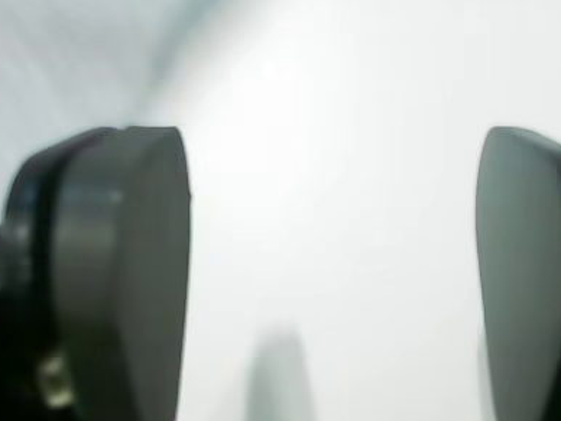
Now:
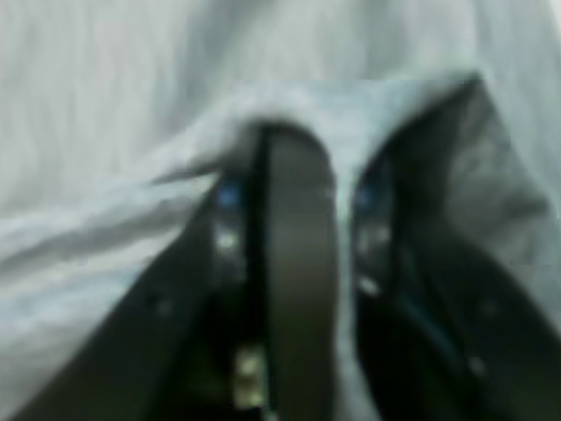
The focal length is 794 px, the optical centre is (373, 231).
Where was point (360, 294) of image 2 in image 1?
moved
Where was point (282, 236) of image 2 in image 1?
moved
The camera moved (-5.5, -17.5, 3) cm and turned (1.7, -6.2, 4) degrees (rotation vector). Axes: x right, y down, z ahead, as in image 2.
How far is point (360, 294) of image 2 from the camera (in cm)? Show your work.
Same point in image 1: it moved, so can't triangulate
Depth ≈ 9.7 cm
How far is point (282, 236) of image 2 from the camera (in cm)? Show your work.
Same point in image 1: it moved, so can't triangulate
Depth ≈ 9.3 cm
